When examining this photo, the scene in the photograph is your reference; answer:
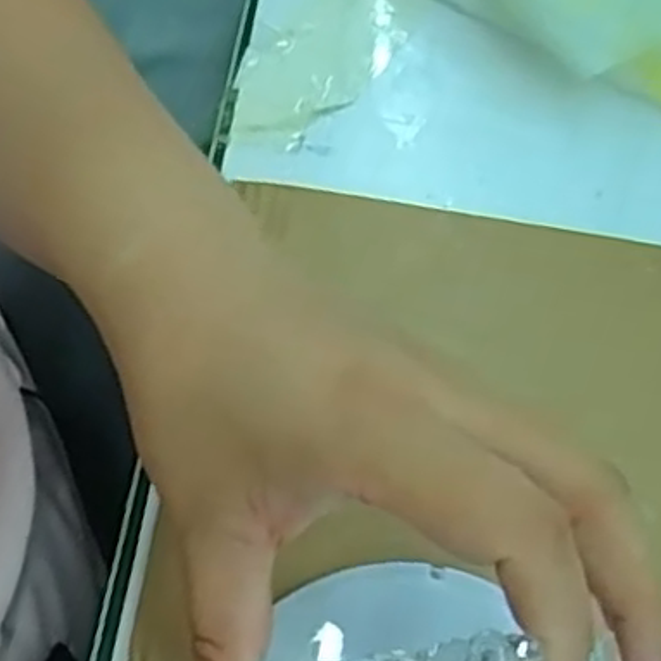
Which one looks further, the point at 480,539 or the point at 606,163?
the point at 606,163

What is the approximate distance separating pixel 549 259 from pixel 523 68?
3.26 inches

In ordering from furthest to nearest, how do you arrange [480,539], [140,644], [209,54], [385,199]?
[209,54], [385,199], [140,644], [480,539]

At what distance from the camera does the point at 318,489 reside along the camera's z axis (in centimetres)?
21.7

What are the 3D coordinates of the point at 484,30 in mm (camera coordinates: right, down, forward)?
(64, -126, 417)

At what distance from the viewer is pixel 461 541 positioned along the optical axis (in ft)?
0.68

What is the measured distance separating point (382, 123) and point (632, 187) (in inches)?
3.91

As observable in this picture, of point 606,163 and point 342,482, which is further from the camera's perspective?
point 606,163

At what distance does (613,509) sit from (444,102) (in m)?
0.22

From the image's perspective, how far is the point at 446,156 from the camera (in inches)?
15.26

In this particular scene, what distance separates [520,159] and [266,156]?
0.321 ft

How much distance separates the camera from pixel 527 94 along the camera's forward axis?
40.3cm

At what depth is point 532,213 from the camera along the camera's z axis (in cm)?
37.9

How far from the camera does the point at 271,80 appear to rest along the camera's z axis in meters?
0.40

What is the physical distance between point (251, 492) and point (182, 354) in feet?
0.13

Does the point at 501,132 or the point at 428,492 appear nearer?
the point at 428,492

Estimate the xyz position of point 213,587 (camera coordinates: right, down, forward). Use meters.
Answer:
(-0.026, 0.057, 0.231)

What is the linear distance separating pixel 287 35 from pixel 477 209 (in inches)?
4.21

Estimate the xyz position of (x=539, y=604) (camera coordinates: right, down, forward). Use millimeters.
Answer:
(41, 53, 203)

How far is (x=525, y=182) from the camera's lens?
0.38m

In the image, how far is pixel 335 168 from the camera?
38.3cm

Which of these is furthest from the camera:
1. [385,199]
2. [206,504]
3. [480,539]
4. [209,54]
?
[209,54]

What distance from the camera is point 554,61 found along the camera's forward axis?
0.41 metres
